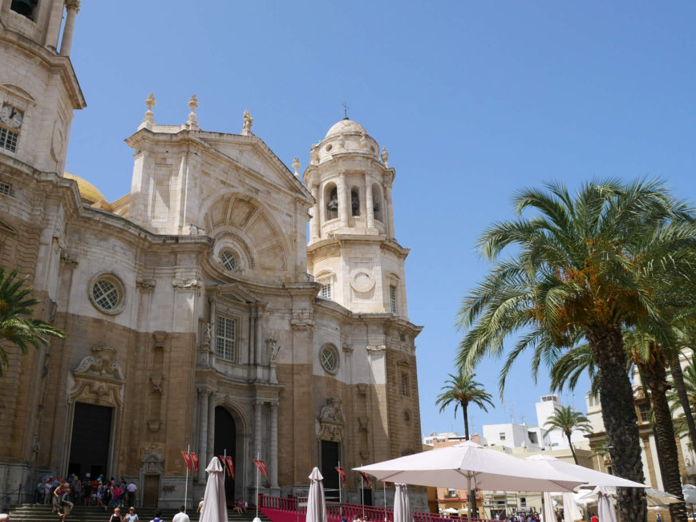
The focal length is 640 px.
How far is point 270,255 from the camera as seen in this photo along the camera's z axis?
38542mm

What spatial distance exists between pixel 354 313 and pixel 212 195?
1236 cm

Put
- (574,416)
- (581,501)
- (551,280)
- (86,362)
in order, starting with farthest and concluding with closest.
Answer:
1. (574,416)
2. (86,362)
3. (581,501)
4. (551,280)

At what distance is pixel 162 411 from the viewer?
91.4 ft

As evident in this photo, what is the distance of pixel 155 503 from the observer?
1044 inches

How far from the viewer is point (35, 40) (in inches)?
1114

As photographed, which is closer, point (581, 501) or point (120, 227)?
point (581, 501)

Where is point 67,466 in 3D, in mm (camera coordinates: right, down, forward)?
(-10942, 8015, 25297)

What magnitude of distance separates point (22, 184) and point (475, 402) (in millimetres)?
36776

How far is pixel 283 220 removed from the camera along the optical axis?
3875 centimetres

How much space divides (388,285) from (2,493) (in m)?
27.4

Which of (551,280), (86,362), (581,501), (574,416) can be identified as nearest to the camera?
(551,280)

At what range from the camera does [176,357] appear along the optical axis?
94.5ft

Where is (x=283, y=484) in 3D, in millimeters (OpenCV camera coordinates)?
(-3375, 11701, 33718)

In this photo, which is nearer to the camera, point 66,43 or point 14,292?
point 14,292

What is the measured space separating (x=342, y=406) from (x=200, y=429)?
438 inches

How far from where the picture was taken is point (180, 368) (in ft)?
93.7

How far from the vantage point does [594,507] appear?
28.9 metres

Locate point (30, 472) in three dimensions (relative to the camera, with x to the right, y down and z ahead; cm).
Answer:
(-1094, 730, 2237)

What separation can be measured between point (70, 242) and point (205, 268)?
6.97 m

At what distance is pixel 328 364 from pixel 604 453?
34133 mm

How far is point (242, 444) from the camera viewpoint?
109 ft

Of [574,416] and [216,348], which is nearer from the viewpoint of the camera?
[216,348]
